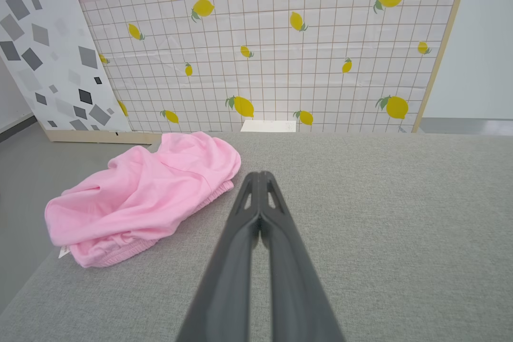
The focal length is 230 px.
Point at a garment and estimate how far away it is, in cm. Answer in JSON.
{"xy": [125, 208], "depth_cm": 24.6}
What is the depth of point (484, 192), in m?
0.276
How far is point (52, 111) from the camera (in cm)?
110.4
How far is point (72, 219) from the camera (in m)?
0.244
